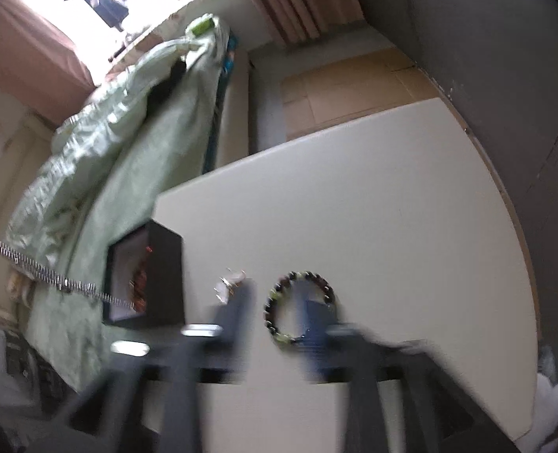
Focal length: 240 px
Operator: Tell which is farther away: the spot at pixel (205,183) or the spot at pixel (339,64).
Robot: The spot at pixel (339,64).
Operator: Report the depth difference of the spot at pixel (313,94) with respect to the spot at pixel (194,252). (Unit: centimeters)
Robot: 70.8cm.
Operator: Work out which of the spot at pixel (330,361) and the spot at pixel (254,98) is closer to the camera.
Robot: The spot at pixel (330,361).
Operator: Find the depth of the spot at pixel (408,57). (Unit: centimeters)
Robot: 83.4cm.
